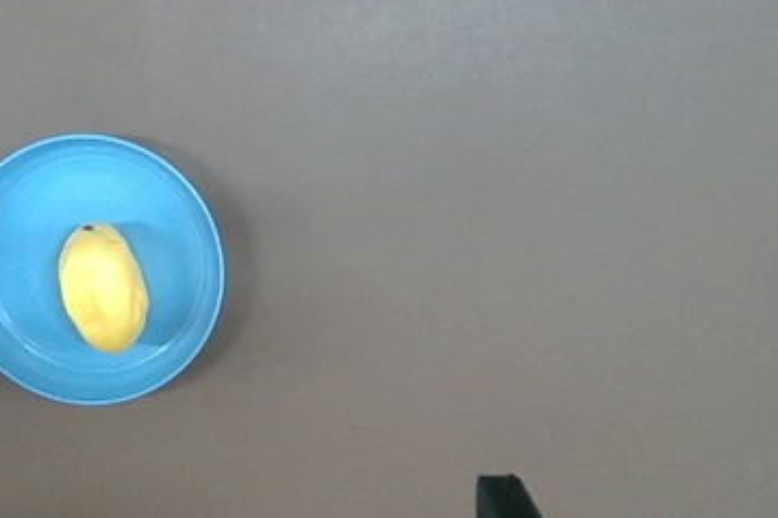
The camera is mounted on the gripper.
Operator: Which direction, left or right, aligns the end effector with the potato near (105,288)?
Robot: The answer is left.
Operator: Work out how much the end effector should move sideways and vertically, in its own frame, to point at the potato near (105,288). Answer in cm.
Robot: The gripper should go 10.5cm to the left and 5.3cm down.
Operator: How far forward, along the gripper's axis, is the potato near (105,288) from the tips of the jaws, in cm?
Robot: Estimated 39.1cm.
